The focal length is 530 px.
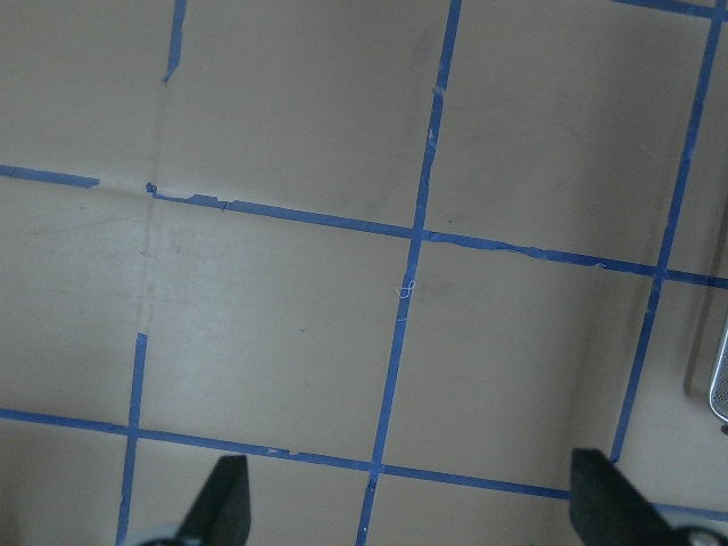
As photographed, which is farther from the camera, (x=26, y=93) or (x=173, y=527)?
(x=173, y=527)

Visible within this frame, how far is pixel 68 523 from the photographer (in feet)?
1.779

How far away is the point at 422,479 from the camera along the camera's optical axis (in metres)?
0.537

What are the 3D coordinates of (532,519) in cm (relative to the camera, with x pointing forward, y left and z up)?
(54.4, -17.2, -25.4)

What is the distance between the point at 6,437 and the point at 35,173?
0.874 ft

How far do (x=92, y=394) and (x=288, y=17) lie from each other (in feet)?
1.329

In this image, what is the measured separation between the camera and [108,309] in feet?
1.674

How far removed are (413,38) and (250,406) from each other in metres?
0.381

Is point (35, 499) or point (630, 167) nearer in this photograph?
point (630, 167)

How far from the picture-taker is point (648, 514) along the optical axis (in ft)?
0.364

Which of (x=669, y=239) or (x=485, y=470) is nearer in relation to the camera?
(x=669, y=239)

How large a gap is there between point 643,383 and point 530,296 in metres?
0.146

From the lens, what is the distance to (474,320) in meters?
0.514

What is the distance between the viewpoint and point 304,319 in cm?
51.3

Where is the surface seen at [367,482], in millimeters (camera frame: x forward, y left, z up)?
(537, -2, -213)

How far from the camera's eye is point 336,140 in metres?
0.489

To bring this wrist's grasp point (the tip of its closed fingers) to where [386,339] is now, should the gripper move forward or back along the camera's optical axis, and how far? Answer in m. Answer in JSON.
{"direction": "forward", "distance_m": 0.356}

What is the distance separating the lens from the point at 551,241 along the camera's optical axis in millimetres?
504

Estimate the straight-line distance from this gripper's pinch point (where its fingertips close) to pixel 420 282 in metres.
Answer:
0.354

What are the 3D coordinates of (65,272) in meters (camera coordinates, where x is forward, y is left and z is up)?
(0.505, 0.288, 0.001)

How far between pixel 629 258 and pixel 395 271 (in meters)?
0.225

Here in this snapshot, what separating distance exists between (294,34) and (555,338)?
37.6 centimetres

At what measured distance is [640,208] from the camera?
0.499 metres

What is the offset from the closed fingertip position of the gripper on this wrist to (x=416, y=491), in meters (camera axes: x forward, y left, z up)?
(0.379, -0.040, -0.165)

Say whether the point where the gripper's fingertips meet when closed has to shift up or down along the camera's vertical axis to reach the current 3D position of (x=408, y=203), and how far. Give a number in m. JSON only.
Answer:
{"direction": "up", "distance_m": 0.124}
